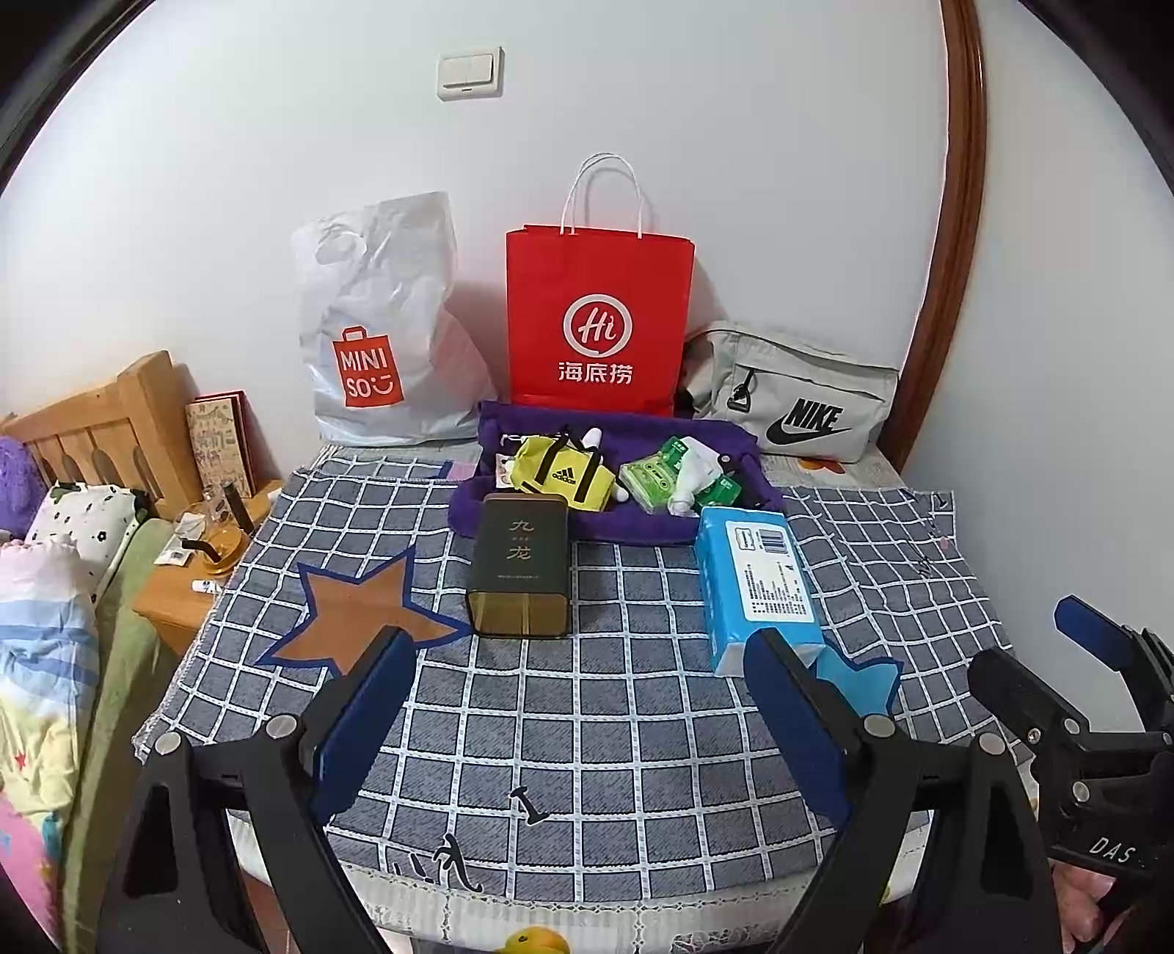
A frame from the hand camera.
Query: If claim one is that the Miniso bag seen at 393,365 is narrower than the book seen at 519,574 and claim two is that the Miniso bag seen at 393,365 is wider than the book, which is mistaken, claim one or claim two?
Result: claim one
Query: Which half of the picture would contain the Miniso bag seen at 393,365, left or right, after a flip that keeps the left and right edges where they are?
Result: left
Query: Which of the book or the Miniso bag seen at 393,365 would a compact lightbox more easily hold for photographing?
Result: the book
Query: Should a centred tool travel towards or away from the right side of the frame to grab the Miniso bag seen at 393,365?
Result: away from
